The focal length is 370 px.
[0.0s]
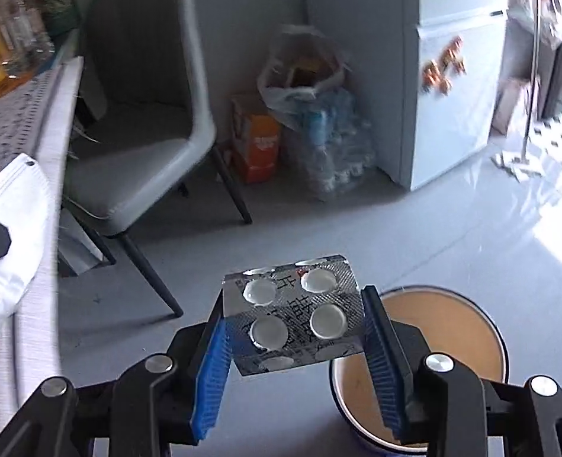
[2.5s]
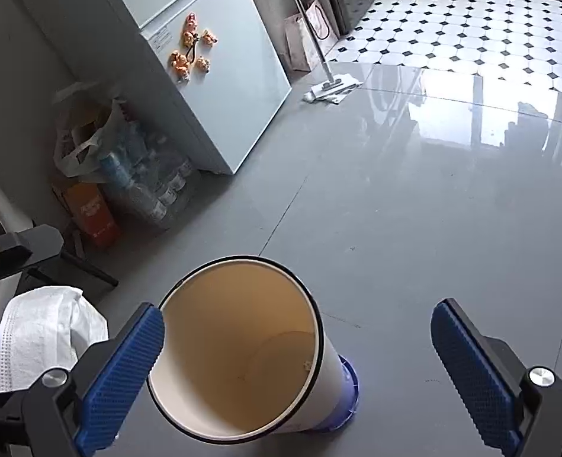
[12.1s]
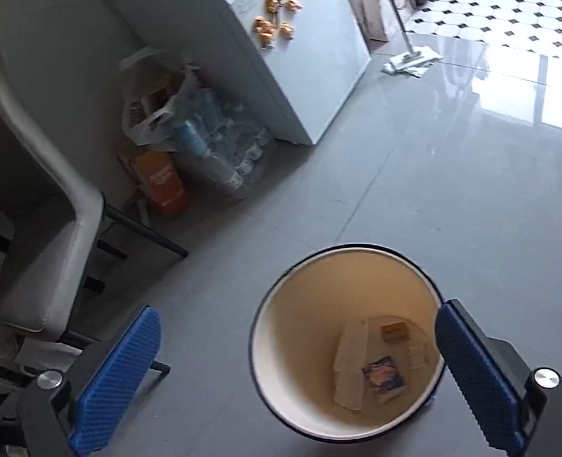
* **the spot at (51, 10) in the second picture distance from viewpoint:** 78.4 centimetres
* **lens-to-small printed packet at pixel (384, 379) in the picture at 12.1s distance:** 56.1 centimetres
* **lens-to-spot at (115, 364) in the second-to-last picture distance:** 8.7 centimetres
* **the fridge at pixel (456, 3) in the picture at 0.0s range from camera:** 74.0 centimetres
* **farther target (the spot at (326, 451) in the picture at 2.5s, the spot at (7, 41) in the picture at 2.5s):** the spot at (7, 41) in the picture at 2.5s
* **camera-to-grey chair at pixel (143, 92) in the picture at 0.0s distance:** 95.0 centimetres
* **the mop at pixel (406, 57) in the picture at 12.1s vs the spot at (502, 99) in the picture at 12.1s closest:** the spot at (502, 99) in the picture at 12.1s
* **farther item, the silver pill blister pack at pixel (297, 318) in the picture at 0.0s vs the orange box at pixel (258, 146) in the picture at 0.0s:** the orange box
